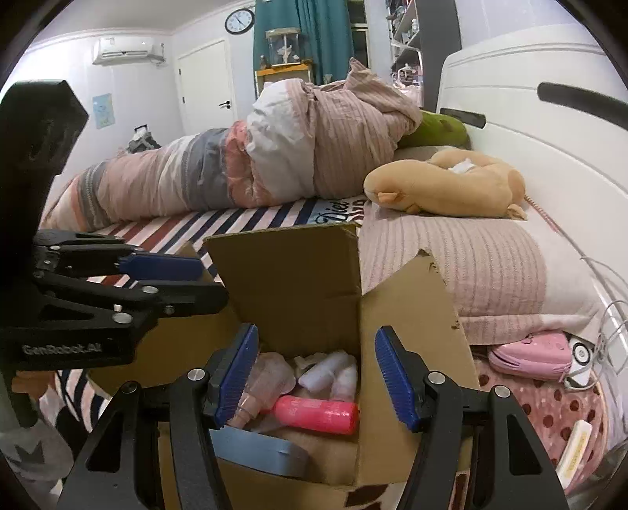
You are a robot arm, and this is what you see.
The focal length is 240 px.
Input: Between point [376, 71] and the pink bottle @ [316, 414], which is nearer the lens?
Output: The pink bottle @ [316, 414].
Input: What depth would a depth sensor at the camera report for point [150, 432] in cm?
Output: Around 5.3 centimetres.
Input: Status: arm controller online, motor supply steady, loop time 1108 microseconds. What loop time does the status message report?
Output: The reported loop time is 1108 microseconds.
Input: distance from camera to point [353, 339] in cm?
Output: Around 23.6 centimetres.
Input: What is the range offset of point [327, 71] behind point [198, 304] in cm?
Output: Around 192.4 centimetres.
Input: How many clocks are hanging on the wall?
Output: One
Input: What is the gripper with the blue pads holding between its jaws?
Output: Nothing
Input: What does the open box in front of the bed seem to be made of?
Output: It seems to be made of brown cardboard.
